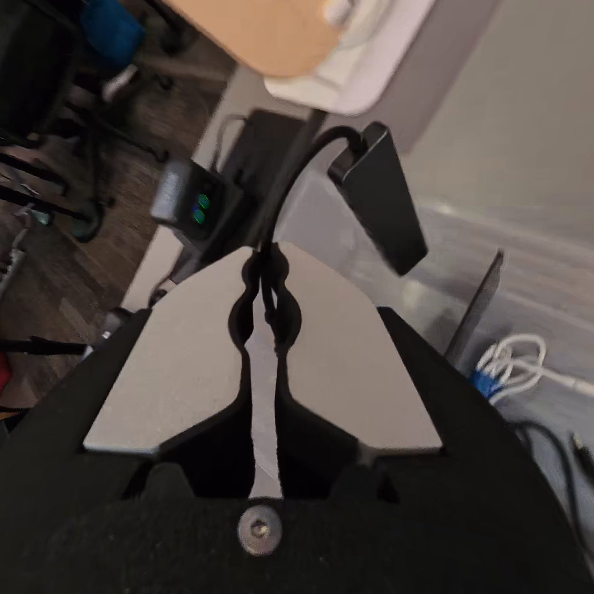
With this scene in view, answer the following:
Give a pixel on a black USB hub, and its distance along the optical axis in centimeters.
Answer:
(382, 201), 17.0 centimeters

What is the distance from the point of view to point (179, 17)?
1678 millimetres

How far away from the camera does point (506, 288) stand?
0.305 m

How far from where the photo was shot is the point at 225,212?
1.388 feet

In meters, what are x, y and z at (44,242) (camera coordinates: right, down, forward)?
(-1.494, -0.327, 2.005)

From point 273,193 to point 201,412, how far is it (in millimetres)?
388

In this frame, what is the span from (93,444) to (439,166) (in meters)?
0.358

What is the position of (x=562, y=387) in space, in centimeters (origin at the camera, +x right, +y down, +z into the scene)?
(18.6, 6.2, 28.1)

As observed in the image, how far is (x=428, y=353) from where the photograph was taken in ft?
0.280

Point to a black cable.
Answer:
[577,502]

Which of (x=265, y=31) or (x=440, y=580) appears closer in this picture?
(x=440, y=580)

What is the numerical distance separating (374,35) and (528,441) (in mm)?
410

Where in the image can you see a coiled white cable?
(517, 363)

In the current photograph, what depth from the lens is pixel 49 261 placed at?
76.21 inches

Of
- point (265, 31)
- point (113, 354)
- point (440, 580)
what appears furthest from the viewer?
point (265, 31)

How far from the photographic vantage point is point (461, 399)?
0.076 meters

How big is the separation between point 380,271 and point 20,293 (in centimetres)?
242.0

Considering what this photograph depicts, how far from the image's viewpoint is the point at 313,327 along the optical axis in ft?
0.294

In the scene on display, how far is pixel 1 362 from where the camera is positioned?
6.288ft

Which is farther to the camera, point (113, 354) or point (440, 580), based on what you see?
point (113, 354)
